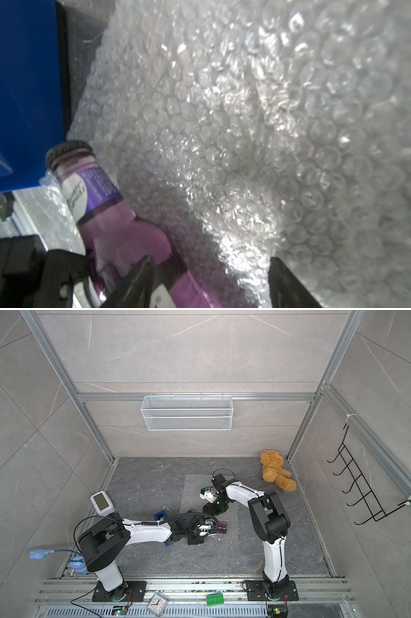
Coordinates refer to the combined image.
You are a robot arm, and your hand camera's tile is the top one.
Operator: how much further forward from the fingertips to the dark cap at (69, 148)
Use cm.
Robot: 4.8 cm
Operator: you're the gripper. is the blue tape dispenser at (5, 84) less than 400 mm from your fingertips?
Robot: yes
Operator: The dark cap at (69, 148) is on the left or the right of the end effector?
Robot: left
